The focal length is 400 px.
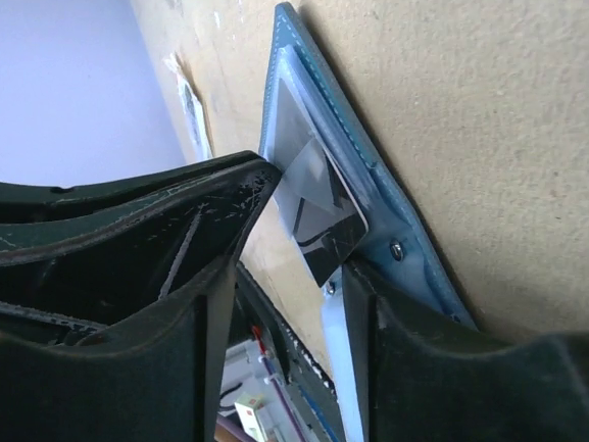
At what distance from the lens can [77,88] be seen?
58.0 cm

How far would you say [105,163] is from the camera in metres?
0.62

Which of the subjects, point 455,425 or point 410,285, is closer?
point 455,425

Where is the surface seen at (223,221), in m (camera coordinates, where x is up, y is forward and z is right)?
(0.000, 0.159, -0.028)

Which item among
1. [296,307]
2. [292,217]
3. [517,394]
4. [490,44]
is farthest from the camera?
[296,307]

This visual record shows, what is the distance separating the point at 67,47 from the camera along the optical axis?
0.56 m

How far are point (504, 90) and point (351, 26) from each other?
0.05 m

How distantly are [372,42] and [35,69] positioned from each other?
2.048 feet

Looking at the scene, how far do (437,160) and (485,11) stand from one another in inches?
1.28

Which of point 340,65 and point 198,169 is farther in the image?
point 198,169

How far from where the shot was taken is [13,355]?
0.04 meters

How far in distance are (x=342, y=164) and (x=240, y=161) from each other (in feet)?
0.22

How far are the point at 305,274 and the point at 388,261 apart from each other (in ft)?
0.37

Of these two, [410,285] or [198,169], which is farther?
[198,169]

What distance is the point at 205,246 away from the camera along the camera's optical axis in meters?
0.16

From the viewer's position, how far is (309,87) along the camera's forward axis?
0.375 ft

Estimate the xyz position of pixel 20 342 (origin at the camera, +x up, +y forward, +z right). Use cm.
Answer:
(-1.2, 3.9, -2.7)

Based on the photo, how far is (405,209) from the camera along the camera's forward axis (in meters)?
0.10

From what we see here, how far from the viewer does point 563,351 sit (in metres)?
0.04

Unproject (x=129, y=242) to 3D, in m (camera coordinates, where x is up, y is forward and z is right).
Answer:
(-0.008, 0.139, -0.058)

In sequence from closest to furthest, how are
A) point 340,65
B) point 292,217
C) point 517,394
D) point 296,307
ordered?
point 517,394, point 340,65, point 292,217, point 296,307

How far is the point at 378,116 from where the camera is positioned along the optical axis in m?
0.11

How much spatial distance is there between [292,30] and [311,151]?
3.6 cm
